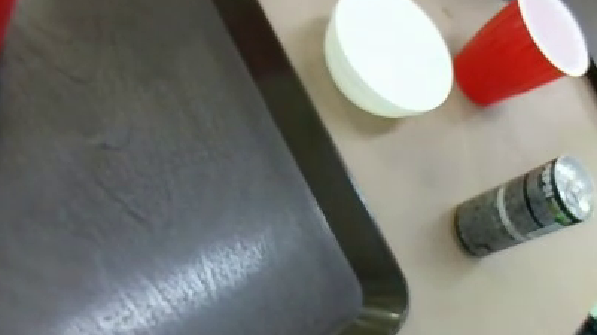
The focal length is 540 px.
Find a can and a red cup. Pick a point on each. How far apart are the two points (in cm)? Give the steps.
Can: pixel (548, 198), depth ≈ 37.0 cm
Red cup: pixel (532, 45), depth ≈ 43.2 cm
Gap in the image plane ≈ 13.2 cm
Depth gap = 43.2 - 37.0 = 6.2 cm
Straight-line distance = √(gap in the image plane² + depth gap²) = √(13.2² + 6.2²) = 14.6 cm
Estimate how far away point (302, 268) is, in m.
0.352
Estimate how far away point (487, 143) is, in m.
0.519
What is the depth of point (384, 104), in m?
0.390
